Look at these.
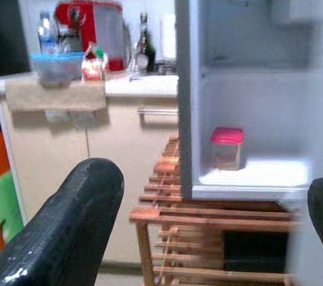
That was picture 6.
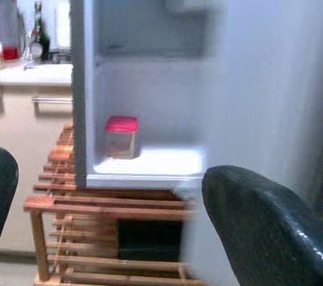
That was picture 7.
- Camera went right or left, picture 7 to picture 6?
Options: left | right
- left
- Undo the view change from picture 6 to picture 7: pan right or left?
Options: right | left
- left
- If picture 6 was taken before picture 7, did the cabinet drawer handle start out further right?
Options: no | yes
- yes
